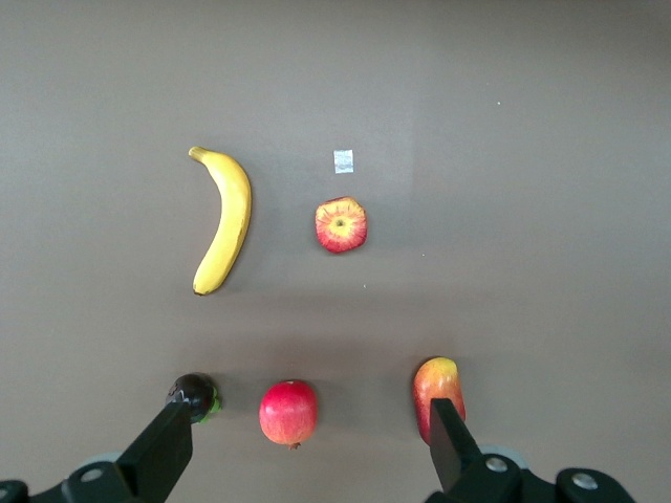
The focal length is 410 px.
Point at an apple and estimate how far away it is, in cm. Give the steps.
Location: (341, 225)
Edge pixels: (315, 231), (366, 218)
Size in pixels = sqrt((366 - 315)^2 + (231 - 218)^2) = 53 px
Actual size: about 6.3 cm
Depth = focal length * actual size / size in pixels = 410 * 6.3 / 53 = 48.7 cm
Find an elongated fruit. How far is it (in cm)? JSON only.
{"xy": [232, 180], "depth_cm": 50.6}
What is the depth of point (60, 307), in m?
0.55
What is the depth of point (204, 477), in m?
0.58
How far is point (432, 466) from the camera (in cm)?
57.8
